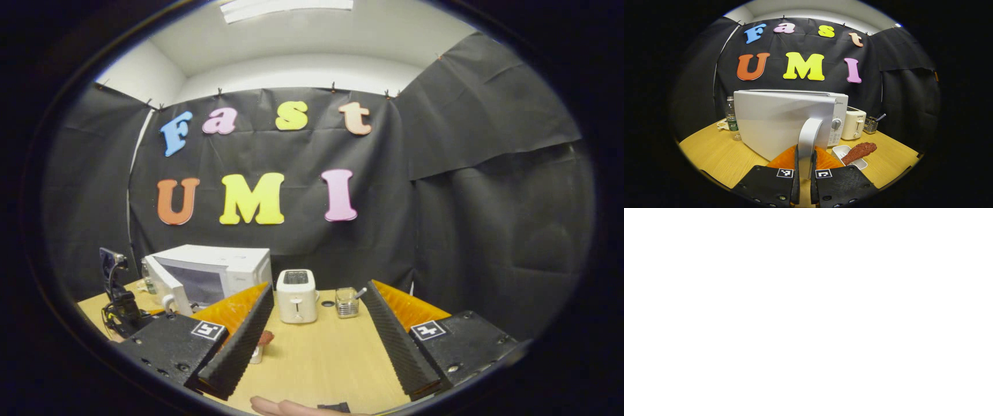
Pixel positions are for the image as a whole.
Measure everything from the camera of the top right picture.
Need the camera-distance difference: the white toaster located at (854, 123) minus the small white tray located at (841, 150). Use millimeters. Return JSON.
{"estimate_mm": 68}
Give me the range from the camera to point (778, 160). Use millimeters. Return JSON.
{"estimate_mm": 85}
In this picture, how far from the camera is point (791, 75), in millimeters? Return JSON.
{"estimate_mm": 707}
